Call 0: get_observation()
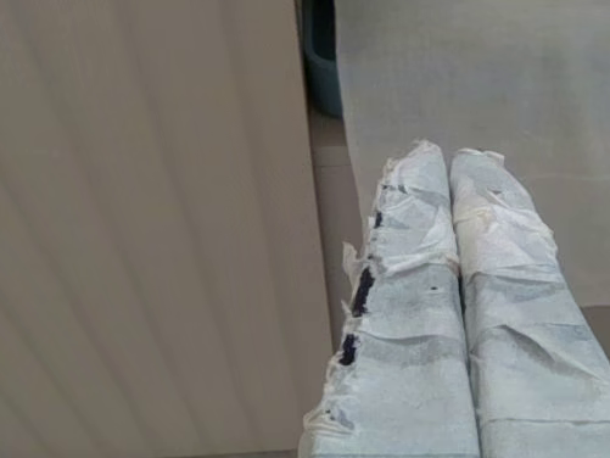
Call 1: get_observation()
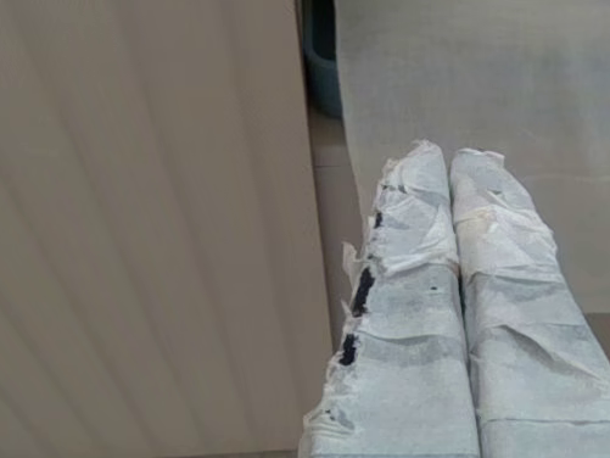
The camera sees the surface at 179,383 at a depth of 23.8 inches.
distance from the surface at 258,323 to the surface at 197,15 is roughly 9.9 inches
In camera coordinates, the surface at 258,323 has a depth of 21.4 inches.
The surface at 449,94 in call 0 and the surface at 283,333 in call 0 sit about 8.6 inches from each other.
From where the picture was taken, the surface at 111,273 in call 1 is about 19.5 inches away.
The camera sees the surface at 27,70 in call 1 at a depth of 14.7 inches.
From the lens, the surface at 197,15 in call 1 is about 13.7 inches away.
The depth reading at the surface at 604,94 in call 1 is 16.3 inches.
